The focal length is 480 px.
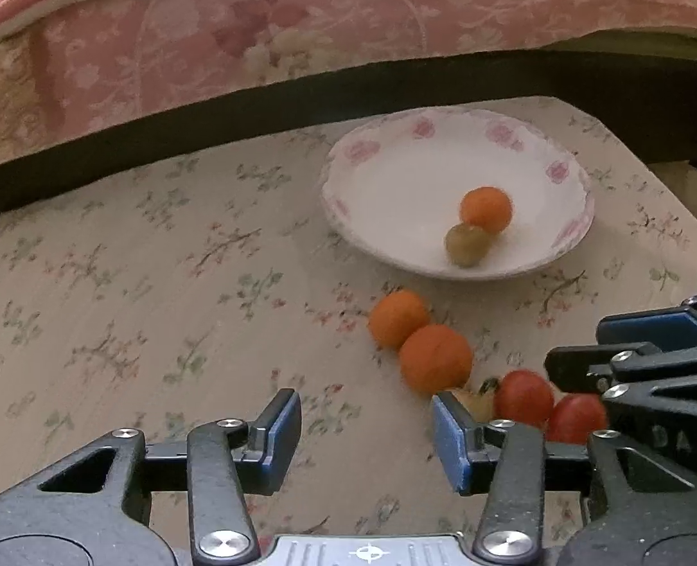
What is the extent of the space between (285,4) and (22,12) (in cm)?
23.3

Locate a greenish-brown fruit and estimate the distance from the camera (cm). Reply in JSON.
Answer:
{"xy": [465, 244], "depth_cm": 27.2}

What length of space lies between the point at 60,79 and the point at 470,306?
377mm

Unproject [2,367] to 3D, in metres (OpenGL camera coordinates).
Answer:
(-0.234, -0.055, -0.259)

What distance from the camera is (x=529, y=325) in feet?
0.850

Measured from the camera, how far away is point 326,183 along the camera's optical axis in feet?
1.013

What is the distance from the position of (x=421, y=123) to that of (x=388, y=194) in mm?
77

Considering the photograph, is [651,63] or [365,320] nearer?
[365,320]

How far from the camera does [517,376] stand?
214 mm

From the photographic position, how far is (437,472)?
0.210 meters

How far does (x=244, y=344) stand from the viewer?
267 millimetres

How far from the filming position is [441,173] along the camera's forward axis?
1.141ft

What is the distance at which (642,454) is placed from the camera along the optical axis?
3.17 inches

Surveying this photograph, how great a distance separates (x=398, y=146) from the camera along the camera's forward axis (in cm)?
36.0

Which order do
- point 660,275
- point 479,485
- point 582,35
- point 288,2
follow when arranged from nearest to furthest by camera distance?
1. point 479,485
2. point 660,275
3. point 288,2
4. point 582,35

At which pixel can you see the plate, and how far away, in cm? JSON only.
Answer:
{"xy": [390, 191], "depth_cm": 33.6}

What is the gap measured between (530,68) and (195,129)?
31.8cm

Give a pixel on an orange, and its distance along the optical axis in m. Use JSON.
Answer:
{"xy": [486, 209], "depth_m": 0.281}

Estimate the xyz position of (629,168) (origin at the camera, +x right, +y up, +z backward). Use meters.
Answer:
(0.239, 0.100, -0.352)

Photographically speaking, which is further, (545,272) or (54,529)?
(545,272)

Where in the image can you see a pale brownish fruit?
(481, 405)
